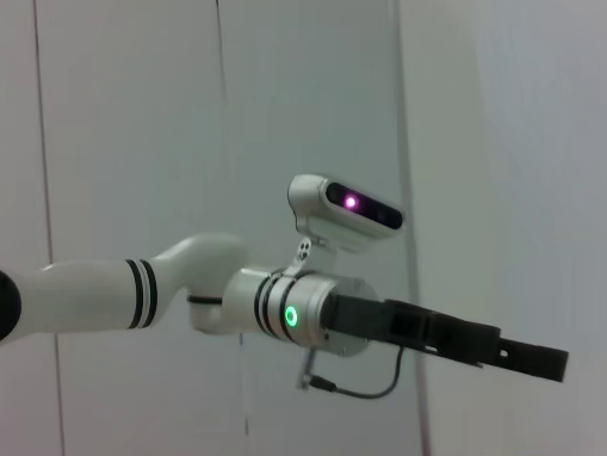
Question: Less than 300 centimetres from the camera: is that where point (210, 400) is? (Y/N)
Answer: Y

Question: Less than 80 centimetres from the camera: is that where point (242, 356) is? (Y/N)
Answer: N

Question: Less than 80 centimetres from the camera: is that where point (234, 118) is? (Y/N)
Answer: N

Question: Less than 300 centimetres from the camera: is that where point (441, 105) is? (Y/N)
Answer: Y

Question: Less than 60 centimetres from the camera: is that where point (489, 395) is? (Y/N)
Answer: N

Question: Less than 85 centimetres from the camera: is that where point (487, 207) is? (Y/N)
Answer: N

